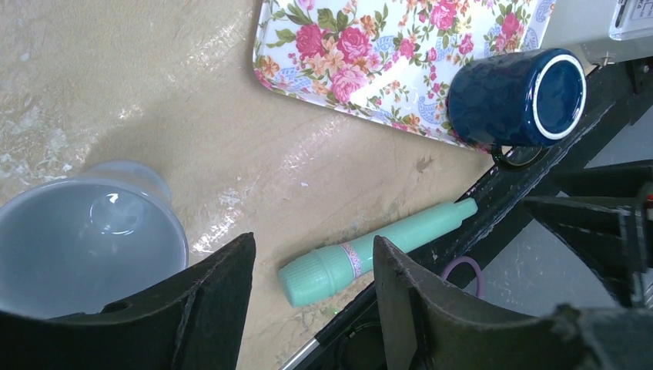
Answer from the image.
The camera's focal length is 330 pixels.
Tell me: the surface at x=193, y=347 or the surface at x=31, y=184, which is nearer the camera? Answer in a sentence.
That would be the surface at x=193, y=347.
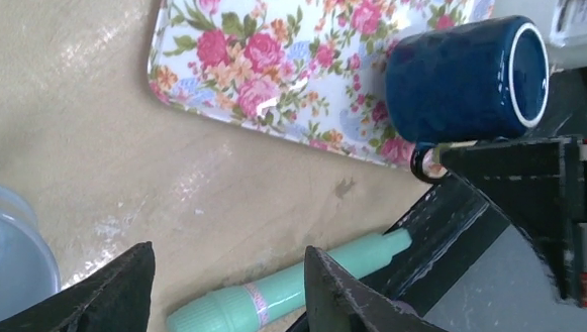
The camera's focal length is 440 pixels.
Tell me: the surface at x=276, y=324 or the surface at x=473, y=172, which is nearer the camera? Answer in a sentence.
That would be the surface at x=473, y=172.
